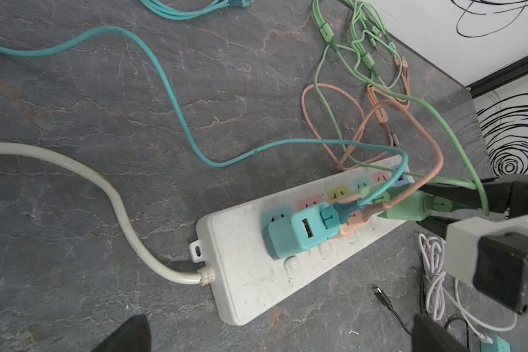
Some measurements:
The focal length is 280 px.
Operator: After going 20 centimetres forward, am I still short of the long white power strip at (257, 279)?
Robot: No
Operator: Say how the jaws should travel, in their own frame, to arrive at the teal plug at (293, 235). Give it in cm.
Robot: 0.9 centimetres right / 4.5 centimetres down / 9.6 centimetres forward
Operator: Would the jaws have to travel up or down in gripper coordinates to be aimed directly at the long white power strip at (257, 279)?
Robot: Down
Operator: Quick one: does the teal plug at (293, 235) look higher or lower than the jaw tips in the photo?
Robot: Higher
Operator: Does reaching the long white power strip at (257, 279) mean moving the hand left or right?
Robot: Left
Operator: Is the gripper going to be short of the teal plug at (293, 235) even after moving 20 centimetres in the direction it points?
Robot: No
